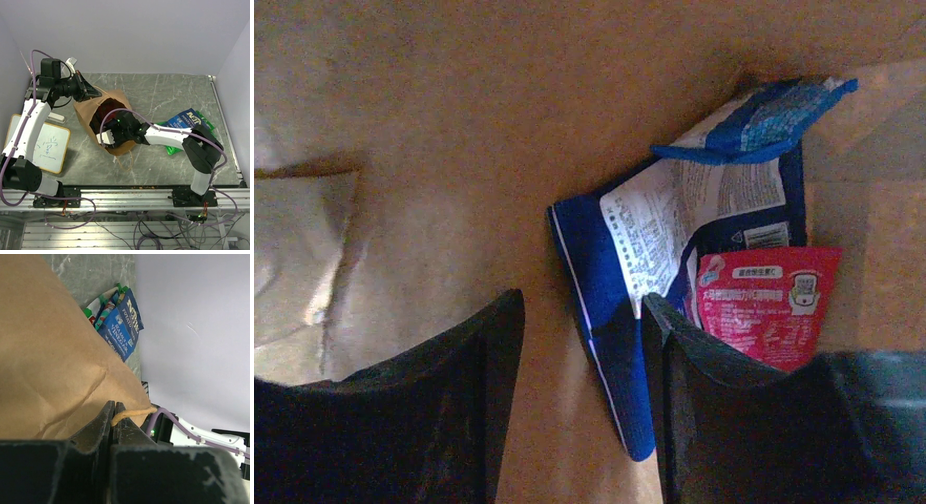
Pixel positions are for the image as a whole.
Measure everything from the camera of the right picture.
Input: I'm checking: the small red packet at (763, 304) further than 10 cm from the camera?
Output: Yes
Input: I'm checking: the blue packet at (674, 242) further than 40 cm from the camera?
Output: No
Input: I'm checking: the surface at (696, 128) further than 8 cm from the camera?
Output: Yes
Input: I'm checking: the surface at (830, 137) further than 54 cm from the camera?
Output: No
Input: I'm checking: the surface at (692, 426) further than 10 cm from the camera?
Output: No
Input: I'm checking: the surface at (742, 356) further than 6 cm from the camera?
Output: Yes
